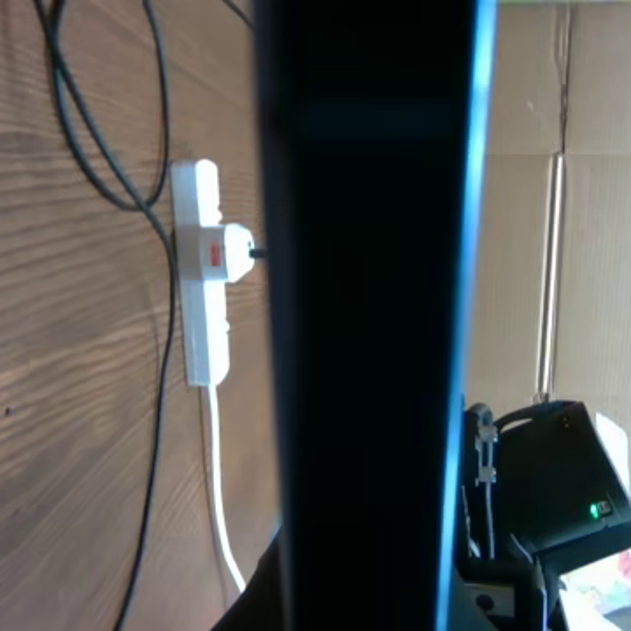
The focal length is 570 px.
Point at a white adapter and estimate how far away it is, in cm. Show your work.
Pixel: (212, 244)
Edge pixels: (208, 159), (225, 376)
Size in the image = √((225 - 208)² + (376 - 159)²) = 218 px
True size ≈ 20.5 cm
Distance from the camera = focal length × true size / size in the image = 570 × 20.5 / 218 = 53.6 cm
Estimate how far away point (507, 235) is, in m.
0.889
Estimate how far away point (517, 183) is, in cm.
87.0
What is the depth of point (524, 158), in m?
0.861
